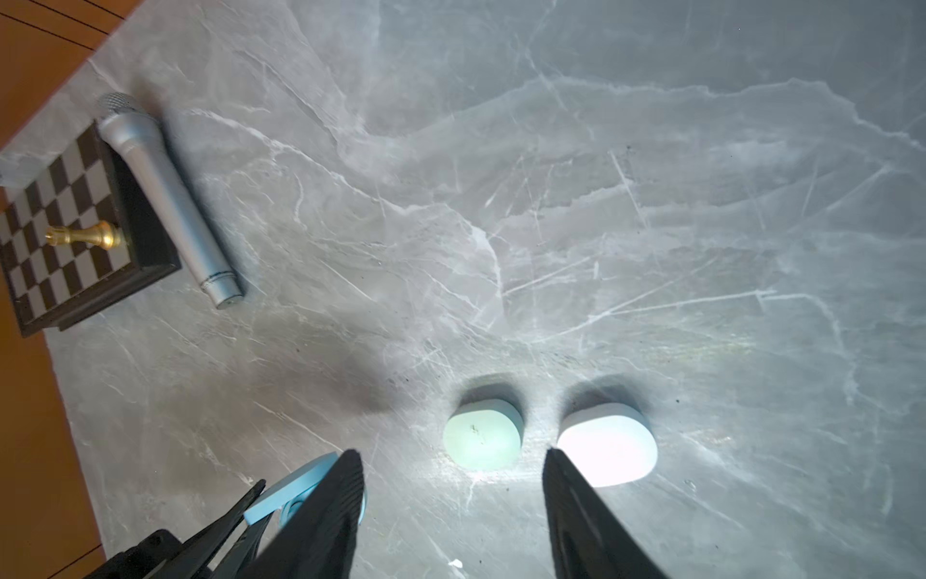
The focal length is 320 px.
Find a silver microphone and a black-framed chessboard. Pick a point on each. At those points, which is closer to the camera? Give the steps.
Silver microphone: pixel (127, 125), depth ≈ 31.9 cm
Black-framed chessboard: pixel (72, 280), depth ≈ 38.9 cm
Comparison: 31.9 < 38.9
Closer to the camera: silver microphone
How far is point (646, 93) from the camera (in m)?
0.196
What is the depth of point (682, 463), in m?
0.209
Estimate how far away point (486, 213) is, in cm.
23.9
